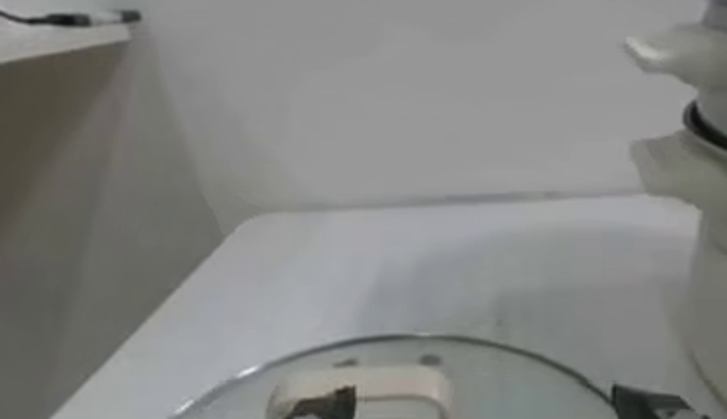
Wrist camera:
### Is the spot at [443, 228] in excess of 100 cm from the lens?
no

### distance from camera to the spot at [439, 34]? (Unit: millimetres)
It's roughly 653 mm from the lens.

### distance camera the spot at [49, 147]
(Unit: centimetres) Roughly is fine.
Roughly 80 cm.

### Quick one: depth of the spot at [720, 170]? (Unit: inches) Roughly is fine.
Its depth is about 12 in.

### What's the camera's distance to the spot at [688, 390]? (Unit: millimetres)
That's 347 mm.

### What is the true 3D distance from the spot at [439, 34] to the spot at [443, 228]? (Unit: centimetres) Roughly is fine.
About 20 cm apart.

